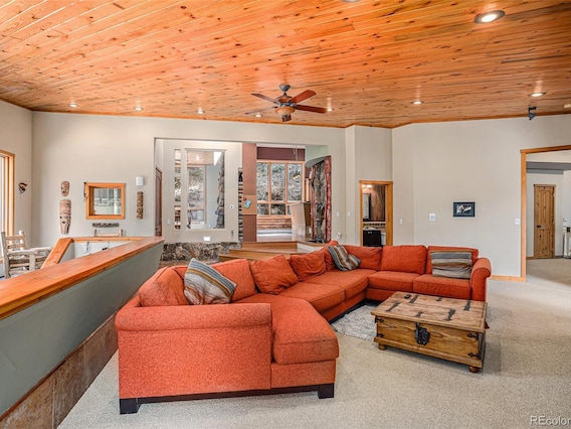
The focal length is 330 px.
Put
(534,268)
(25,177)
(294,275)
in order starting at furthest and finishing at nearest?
(534,268) → (25,177) → (294,275)

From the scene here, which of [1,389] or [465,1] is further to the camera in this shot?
[465,1]

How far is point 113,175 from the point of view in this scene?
634cm

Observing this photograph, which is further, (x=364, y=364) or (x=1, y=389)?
(x=364, y=364)

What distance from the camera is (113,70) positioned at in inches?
169

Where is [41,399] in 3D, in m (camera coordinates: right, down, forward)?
(-1.36, 1.03, 1.78)

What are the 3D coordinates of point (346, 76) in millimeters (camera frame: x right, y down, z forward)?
(827, -1895, 4535)

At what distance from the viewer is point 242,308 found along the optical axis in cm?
219

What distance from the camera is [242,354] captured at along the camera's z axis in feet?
7.18

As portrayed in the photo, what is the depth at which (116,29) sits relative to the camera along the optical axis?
10.7ft

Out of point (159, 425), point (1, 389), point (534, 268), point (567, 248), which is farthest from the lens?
point (567, 248)

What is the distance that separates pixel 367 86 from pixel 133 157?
4.57m

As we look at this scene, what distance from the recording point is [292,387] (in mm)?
2296

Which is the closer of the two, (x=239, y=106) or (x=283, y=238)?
(x=239, y=106)

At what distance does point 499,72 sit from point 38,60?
232 inches

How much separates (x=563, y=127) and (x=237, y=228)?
6.93 meters

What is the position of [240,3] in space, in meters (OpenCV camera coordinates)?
(-0.40, -1.85, 2.86)

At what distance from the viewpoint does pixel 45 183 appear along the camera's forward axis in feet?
20.0

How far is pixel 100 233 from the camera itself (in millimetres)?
6273

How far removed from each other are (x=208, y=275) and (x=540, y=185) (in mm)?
10276

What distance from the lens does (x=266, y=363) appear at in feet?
7.33

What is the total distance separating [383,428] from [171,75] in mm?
4562

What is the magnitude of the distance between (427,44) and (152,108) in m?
4.65
